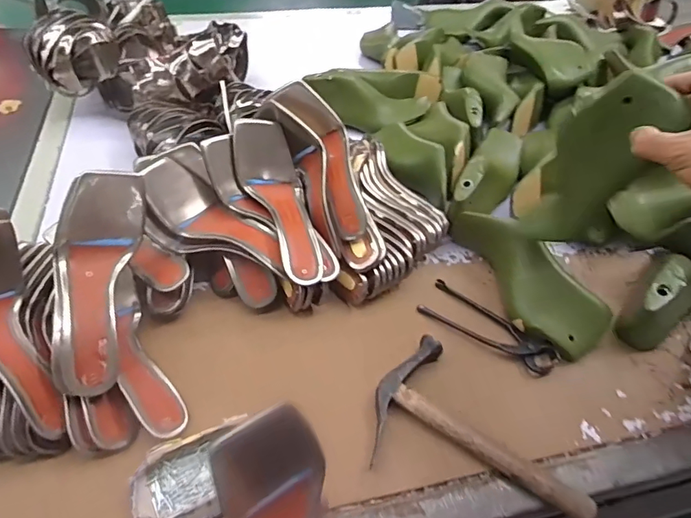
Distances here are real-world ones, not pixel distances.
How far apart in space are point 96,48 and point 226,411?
2.164 feet

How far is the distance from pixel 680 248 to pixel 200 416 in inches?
24.56

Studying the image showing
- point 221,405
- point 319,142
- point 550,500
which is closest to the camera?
point 550,500

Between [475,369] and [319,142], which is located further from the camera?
[319,142]

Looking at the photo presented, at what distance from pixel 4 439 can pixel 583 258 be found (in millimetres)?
718

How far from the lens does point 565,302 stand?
0.56 m

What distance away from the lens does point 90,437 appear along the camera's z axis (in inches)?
18.16

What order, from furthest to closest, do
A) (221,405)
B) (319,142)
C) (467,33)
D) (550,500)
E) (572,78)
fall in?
1. (467,33)
2. (572,78)
3. (319,142)
4. (221,405)
5. (550,500)

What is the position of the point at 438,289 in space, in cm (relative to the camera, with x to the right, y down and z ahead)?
(12.2, 3.9, 62.2)

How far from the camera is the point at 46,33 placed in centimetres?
74.0

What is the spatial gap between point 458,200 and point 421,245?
8.1cm

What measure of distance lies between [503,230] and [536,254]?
0.160 ft

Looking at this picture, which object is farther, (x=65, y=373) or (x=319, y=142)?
(x=319, y=142)

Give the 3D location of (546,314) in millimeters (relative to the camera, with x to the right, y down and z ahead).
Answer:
(238, 65, 562)

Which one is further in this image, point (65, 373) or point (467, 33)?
point (467, 33)

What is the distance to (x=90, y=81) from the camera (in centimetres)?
85.1

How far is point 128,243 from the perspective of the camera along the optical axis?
1.718ft

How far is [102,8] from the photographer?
0.86 meters

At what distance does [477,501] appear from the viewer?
1.493 ft

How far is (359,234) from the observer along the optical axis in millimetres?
582

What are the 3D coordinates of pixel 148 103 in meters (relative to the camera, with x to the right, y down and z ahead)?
(-0.322, -0.254, 0.775)

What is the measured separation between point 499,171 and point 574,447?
39.7 centimetres

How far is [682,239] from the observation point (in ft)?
1.99
